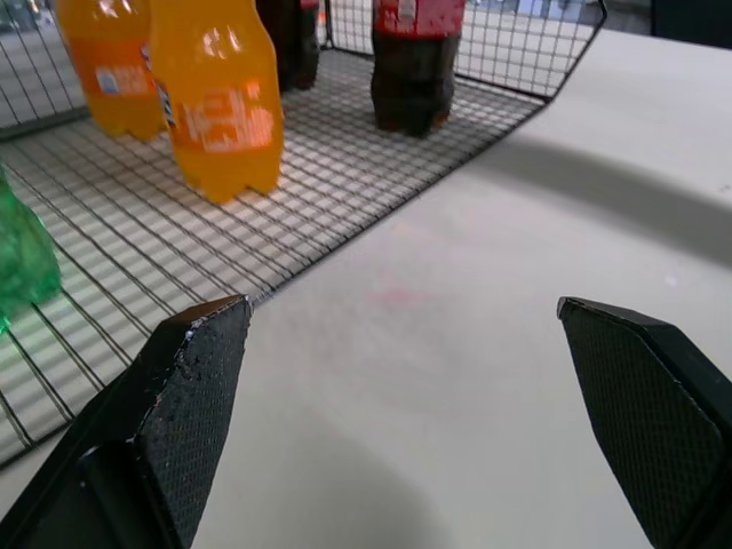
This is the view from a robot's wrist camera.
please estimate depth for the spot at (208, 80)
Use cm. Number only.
20.8
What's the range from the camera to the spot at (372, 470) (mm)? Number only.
138
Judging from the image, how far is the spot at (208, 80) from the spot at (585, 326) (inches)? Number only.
7.6
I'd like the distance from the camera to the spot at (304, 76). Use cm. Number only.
37.5
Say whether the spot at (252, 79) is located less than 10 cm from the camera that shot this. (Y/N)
N
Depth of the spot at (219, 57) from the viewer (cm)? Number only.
20.6
